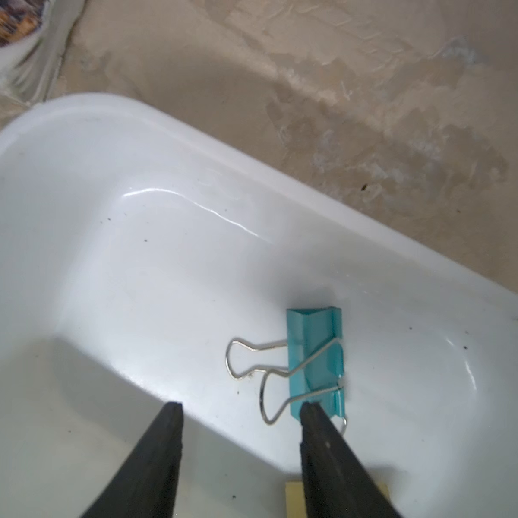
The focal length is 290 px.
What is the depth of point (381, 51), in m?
0.156
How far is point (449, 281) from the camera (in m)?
0.091
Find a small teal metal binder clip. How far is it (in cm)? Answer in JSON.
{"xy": [314, 371], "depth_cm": 14.7}
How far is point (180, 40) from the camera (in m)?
0.163
